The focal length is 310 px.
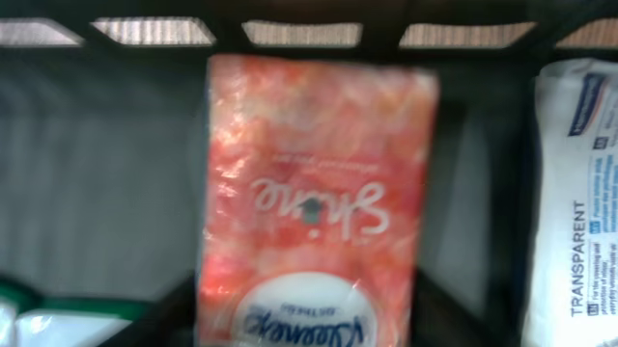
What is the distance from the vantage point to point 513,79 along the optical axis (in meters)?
0.093

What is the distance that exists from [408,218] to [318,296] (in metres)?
0.028

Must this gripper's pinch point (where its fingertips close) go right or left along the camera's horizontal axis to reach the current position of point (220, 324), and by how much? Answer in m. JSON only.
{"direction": "left", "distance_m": 0.021}

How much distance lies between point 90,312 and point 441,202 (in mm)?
119

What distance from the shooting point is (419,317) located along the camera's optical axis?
0.082 m

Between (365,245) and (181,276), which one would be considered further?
(181,276)

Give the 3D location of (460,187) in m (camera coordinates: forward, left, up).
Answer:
(0.097, -0.046, -0.004)

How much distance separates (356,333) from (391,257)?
0.065ft

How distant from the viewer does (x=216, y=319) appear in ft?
0.248

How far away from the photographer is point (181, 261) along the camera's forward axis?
0.111m

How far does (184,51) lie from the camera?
92mm

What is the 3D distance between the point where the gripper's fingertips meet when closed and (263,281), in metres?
0.025

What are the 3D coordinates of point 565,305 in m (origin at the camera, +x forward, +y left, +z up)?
(0.085, -0.070, -0.036)

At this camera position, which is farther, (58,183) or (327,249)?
(58,183)

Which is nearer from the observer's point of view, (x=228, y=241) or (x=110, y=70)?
(x=228, y=241)

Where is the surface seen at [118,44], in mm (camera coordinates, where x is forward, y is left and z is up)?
(89, 55, 37)

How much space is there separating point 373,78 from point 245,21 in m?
0.033

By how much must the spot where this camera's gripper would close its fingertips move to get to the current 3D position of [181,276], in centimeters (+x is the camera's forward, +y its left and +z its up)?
(1.6, 4.5, -0.3)

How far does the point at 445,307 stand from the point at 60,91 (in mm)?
138

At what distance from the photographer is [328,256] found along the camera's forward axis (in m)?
0.074

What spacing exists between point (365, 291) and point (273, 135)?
4.3cm

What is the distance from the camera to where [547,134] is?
86 mm

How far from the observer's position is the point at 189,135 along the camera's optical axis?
0.107 m

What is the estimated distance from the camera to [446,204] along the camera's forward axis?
98 millimetres

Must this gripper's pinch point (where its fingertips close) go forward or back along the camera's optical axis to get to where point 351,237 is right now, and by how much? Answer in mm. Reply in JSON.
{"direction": "back", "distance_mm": 21}
